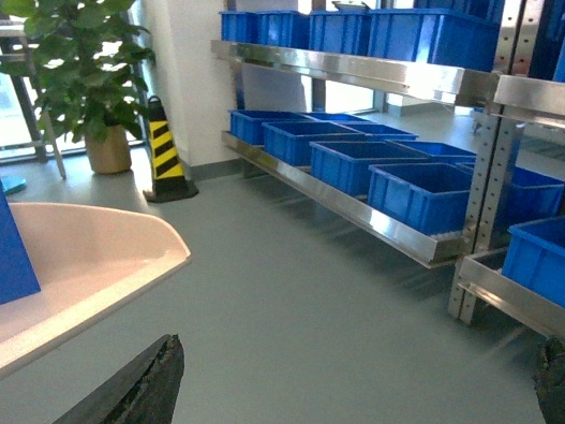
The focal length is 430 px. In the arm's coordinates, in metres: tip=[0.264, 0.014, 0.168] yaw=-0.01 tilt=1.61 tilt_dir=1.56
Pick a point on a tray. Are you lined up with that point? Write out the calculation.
Tray: pixel (95, 262)
Spot straight below the gripper: below the picture
Error right in the picture ~ -0.164 m
Error up in the picture ~ 0.176 m
Picture right, in the arm's axes = (cos(yaw), sin(yaw)) = (cos(-0.01), sin(-0.01)) = (1.000, -0.010)
Picture up, in the arm's axes = (-sin(yaw), cos(yaw)) = (0.010, 1.000)
Move = error right * picture right + error up * picture up = -0.164 * (1.000, -0.010) + 0.176 * (0.010, 1.000) = (-0.162, 0.178) m
Goal = tip + move = (0.264, 0.014) + (-0.162, 0.178) = (0.102, 0.192) m
Length of the move = sqrt((-0.162)**2 + 0.178**2) = 0.241 m
Lined up (within 0.02 m)? 0.241 >= 0.02, so no
